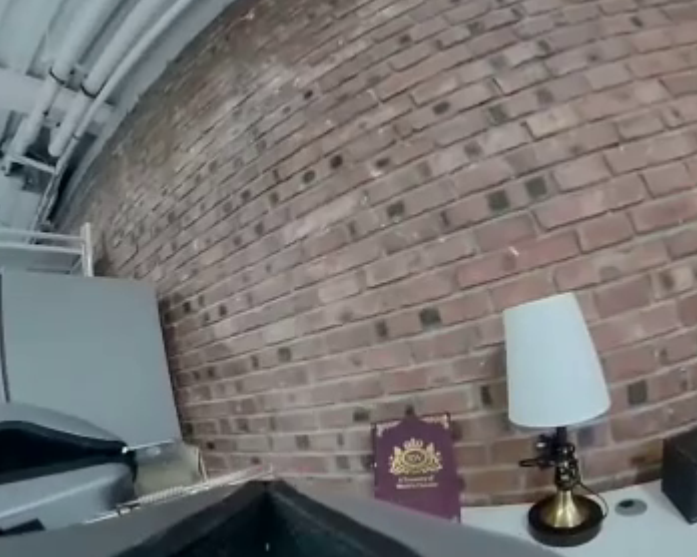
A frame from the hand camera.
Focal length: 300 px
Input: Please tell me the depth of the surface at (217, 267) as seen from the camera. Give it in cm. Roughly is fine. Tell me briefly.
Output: The surface at (217, 267) sits 87 cm from the camera.
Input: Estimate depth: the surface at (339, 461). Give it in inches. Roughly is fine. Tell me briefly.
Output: Measured from the camera, the surface at (339, 461) is 26 in away.
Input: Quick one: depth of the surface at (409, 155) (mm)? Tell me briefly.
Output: The distance from the camera to the surface at (409, 155) is 680 mm.
